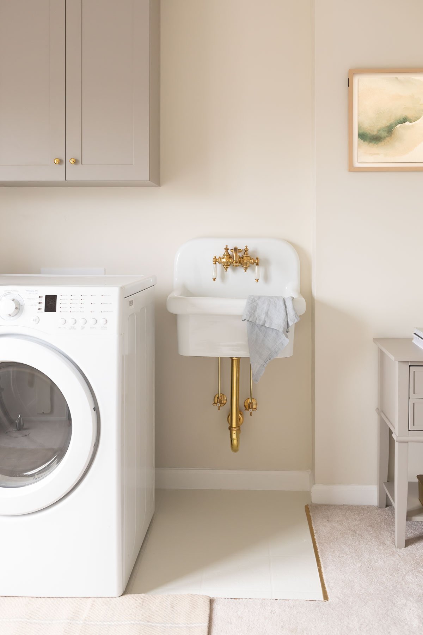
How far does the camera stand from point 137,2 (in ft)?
6.02

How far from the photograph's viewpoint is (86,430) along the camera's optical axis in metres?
1.38

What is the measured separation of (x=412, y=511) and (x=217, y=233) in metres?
1.37

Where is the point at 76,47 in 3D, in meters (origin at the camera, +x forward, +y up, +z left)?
(1.85, 1.03, 0.52)

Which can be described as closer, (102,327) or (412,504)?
(102,327)

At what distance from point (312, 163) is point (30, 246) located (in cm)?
133

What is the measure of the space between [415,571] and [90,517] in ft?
3.53

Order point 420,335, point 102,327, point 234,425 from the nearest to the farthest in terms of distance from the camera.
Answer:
point 102,327 < point 420,335 < point 234,425

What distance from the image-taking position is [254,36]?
211cm

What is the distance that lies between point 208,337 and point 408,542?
1.05 m

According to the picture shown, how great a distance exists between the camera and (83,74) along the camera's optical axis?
6.12ft

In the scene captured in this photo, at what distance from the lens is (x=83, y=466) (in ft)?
4.58

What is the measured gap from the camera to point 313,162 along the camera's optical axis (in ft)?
6.88

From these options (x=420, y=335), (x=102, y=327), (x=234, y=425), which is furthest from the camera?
(x=234, y=425)

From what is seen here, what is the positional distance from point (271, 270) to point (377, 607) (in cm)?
130

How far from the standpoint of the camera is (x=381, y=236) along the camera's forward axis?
2.01 meters

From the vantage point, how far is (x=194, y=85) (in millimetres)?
2141

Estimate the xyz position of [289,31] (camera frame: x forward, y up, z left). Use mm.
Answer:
(2104, 1235, -338)

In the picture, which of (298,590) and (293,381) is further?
(293,381)

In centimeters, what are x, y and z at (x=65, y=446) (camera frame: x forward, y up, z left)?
(144, -38, 43)

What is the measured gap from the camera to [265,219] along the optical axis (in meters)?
2.17

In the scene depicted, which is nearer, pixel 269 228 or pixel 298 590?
pixel 298 590

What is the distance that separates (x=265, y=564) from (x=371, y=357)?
925mm
